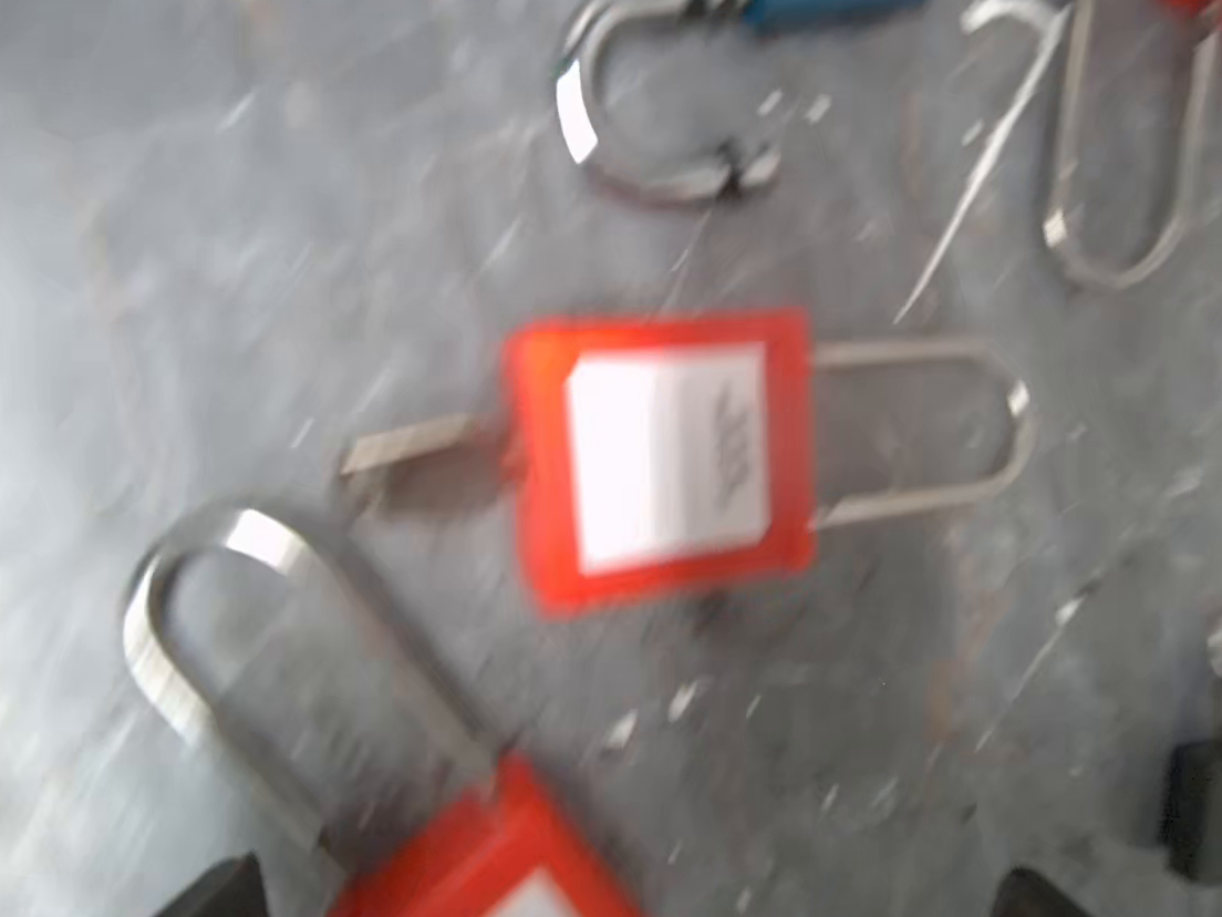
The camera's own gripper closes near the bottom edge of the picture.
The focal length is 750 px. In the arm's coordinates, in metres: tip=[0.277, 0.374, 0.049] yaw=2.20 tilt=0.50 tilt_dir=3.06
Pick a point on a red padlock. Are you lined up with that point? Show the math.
Red padlock: at (656, 443)
Going straight down, the gripper lands at: (564, 796)
Offset right in the image ≈ 0.012 m
Offset up in the image ≈ 0.053 m
Image right, in the arm's axes = (cos(yaw), sin(yaw)) = (cos(2.20), sin(2.20)) = (-0.589, 0.808)
Image up, in the arm's axes = (-sin(yaw), cos(yaw)) = (-0.808, -0.589)
Move = offset right × image right + offset up × image up = 0.012 × (-0.589, 0.808) + 0.053 × (-0.808, -0.589) = (-0.050, -0.022) m
Target = tip + move = (0.277, 0.374) + (-0.050, -0.022) = (0.227, 0.352) m
Length of the move = √((-0.050)² + (-0.022)²) = 0.055 m
Lined up (within 0.02 m)? 0.055 ≥ 0.02, so no
